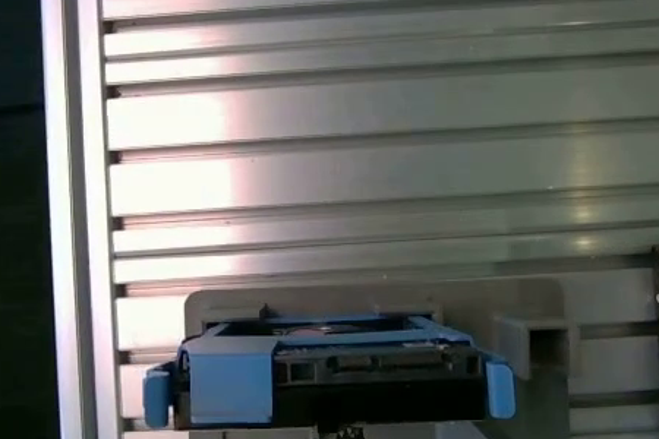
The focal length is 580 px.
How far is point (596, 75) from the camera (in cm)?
33.8
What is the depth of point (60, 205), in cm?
34.6
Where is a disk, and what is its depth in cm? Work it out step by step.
Position in the image: (331, 381)
Edges: (148, 370), (508, 365)
Apparent size = √((508 - 148)² + (370 - 365)²) = 360 px
True size ≈ 11.4 cm
Distance from the camera = focal length · true size / apparent size = 580 · 11.4 / 360 = 18.4 cm
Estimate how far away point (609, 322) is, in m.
0.34
